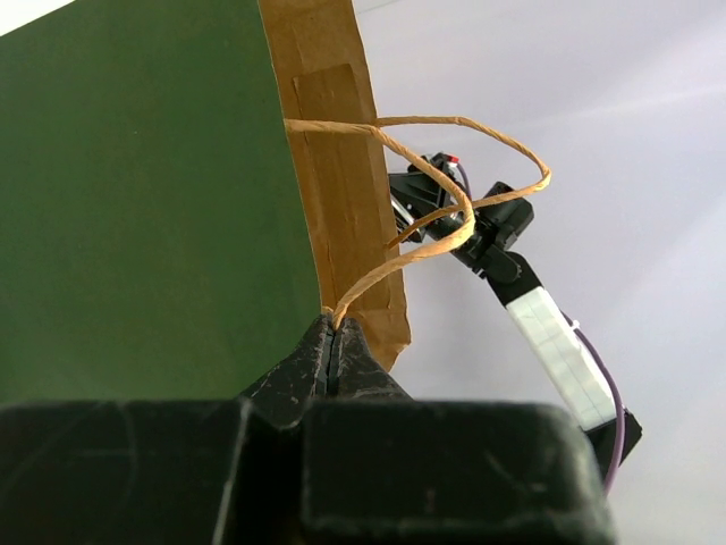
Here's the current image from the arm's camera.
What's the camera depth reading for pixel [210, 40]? From the viewpoint of this photo, pixel [210, 40] is 16.2 centimeters away.
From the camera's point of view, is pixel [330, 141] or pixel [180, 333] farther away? Between pixel [180, 333] and pixel [330, 141], the one lying at greater depth is pixel [330, 141].
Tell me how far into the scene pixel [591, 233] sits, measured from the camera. The camera sees pixel [591, 233] at a depth of 71.5 centimeters.
